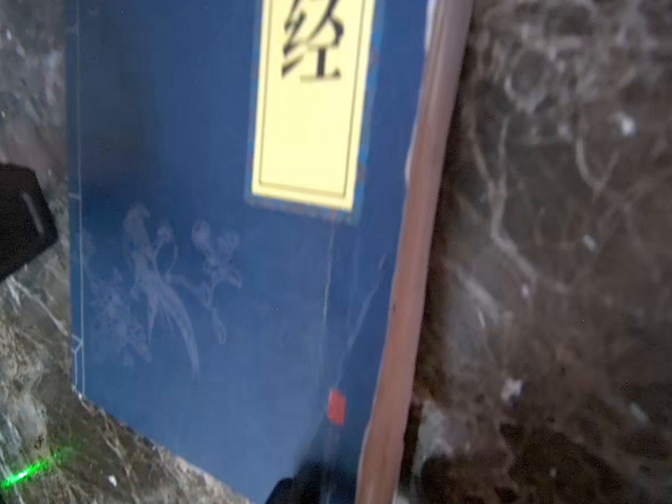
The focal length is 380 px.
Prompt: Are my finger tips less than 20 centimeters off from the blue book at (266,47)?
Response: yep

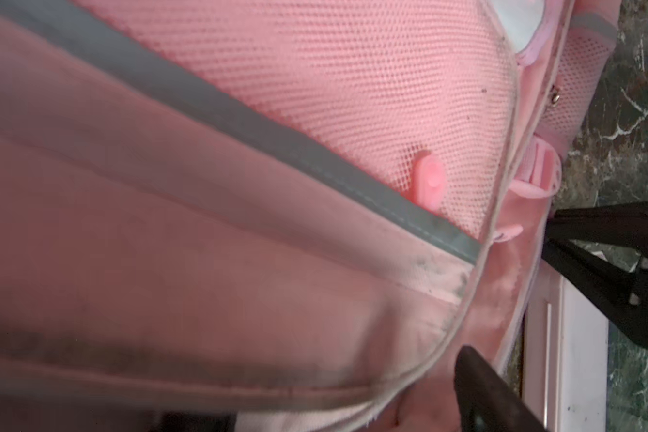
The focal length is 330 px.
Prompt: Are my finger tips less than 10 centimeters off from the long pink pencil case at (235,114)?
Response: yep

